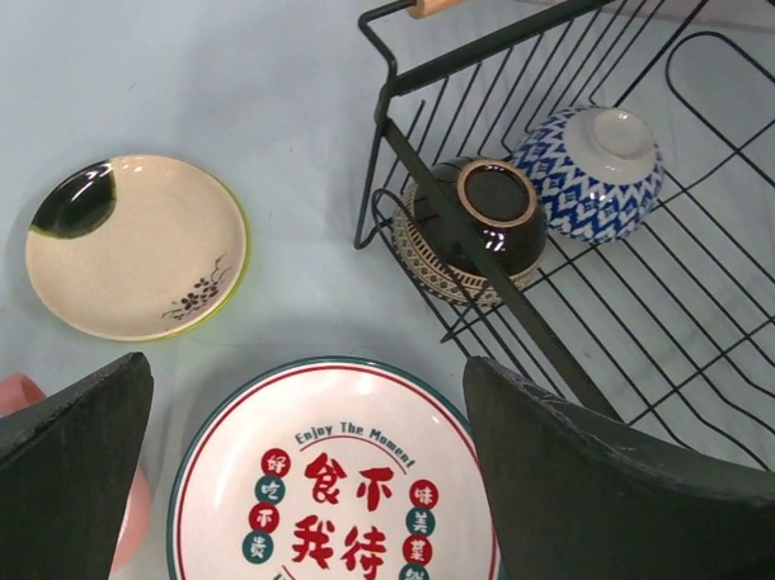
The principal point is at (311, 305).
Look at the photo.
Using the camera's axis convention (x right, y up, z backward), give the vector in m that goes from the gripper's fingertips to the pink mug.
(-0.148, -0.027, -0.129)
